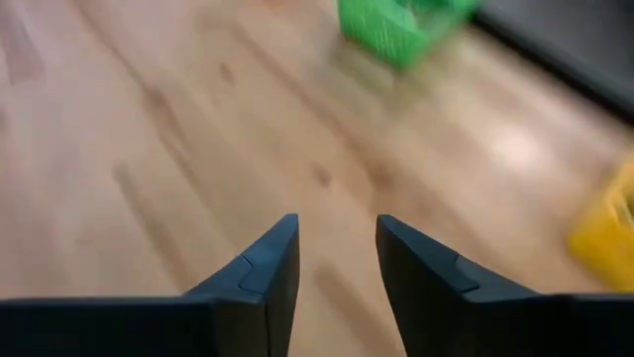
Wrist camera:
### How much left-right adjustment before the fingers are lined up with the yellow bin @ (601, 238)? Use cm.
right: 17.7 centimeters

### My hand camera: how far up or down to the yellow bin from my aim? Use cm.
down: 5.6 centimeters

